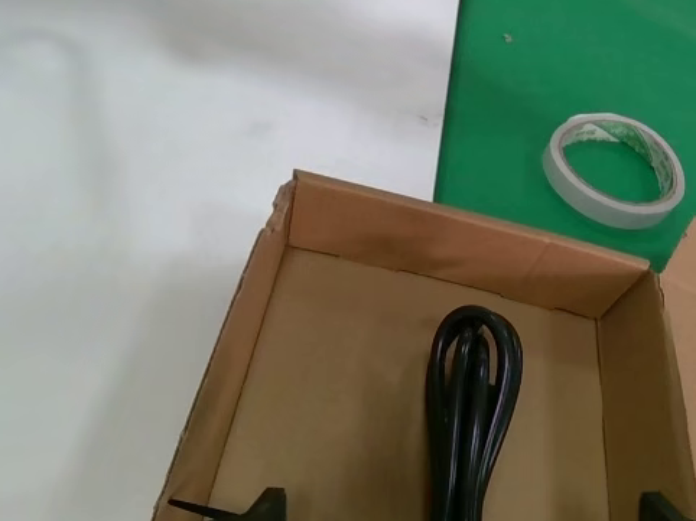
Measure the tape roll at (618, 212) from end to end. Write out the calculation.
Real size ≈ 8.8 cm
Endpoints: (552, 139), (677, 201)
Apparent size = sqrt((677 - 552)^2 + (201 - 139)^2) = 140 px
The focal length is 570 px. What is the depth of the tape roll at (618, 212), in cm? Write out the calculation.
Depth = focal length * real size / apparent size = 570 * 8.8 / 140 = 35.8 cm
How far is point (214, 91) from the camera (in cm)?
34.7
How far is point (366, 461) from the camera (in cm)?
24.1
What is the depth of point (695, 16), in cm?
52.5
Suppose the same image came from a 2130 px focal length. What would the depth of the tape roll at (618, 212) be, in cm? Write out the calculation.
Depth = focal length * real size / apparent size = 2130 * 8.8 / 140 = 133.9 cm
